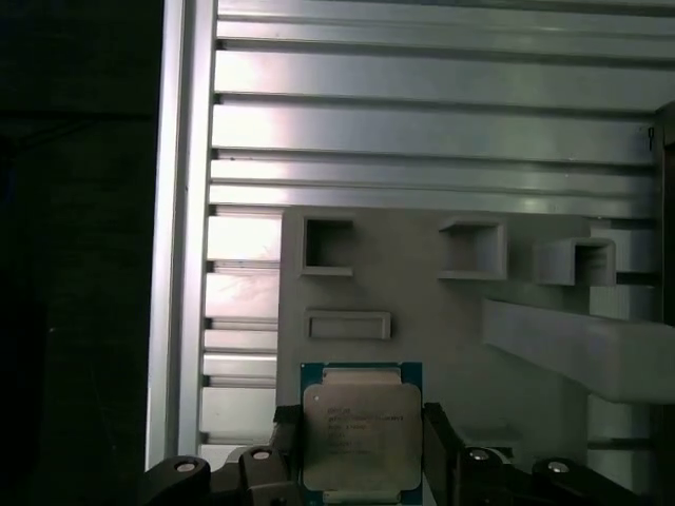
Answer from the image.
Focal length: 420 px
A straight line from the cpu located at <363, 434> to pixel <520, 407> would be one hundred ninety millimetres long.
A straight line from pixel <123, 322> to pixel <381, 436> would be one thousand one hundred thirty-seven millimetres long.
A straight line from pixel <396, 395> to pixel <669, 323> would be two hundred forty-six millimetres long.
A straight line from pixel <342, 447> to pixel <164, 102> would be two hundred sixty-two millimetres long.
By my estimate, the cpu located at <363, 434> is one hundred forty-eight millimetres from the camera.
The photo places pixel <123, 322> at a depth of one thousand one hundred seventeen millimetres.
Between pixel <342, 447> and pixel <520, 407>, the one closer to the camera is pixel <342, 447>.
